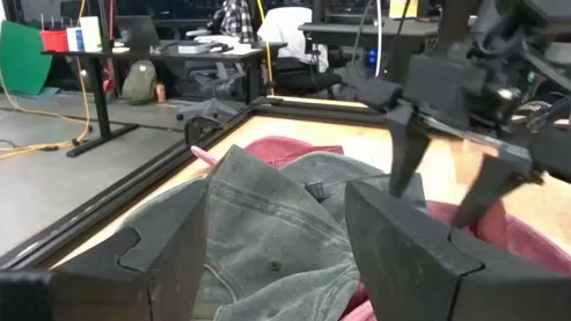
How much more must the gripper move forward for its fingers to be level with the grey hat located at (272,233)?
(a) 33.9 centimetres (b) 71.8 centimetres (c) 7.5 centimetres (d) 16.0 centimetres
d
How far do you have to raise or lower the gripper, in its own frame, to point straight at the grey hat located at (272,233)?
(a) 12.5 centimetres down (b) 12.5 centimetres up
a
